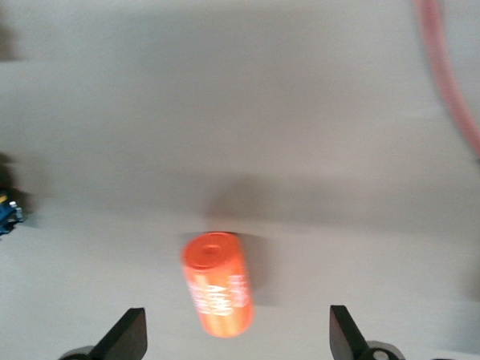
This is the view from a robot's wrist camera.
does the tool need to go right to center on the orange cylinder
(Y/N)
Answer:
N
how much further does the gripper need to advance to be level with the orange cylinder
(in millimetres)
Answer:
73mm
